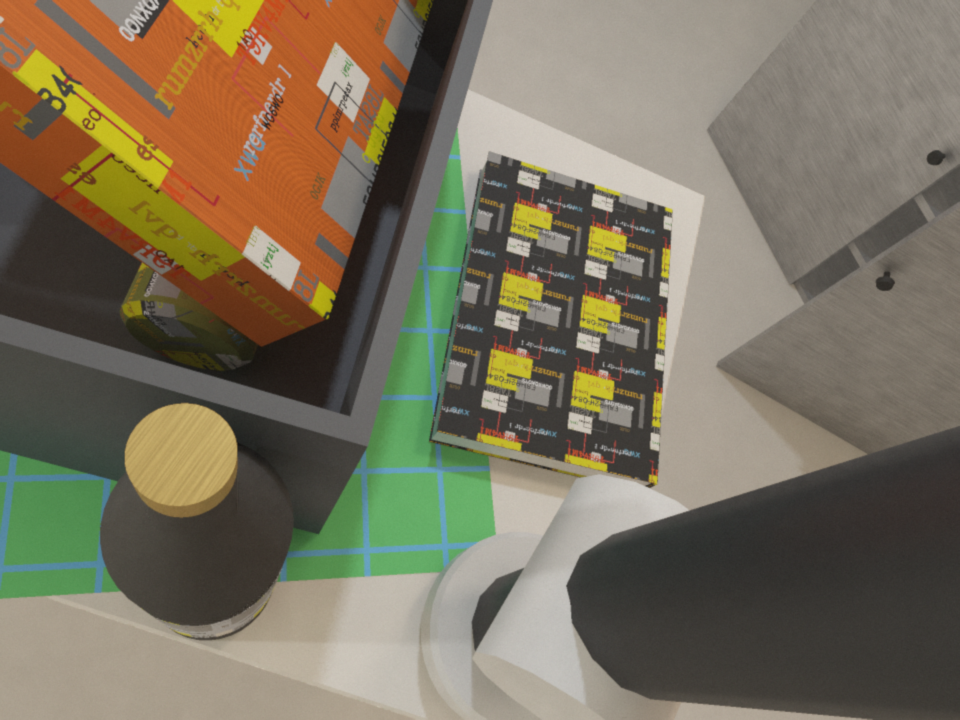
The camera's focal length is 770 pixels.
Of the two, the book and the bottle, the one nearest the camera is the bottle.
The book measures 173 mm across.
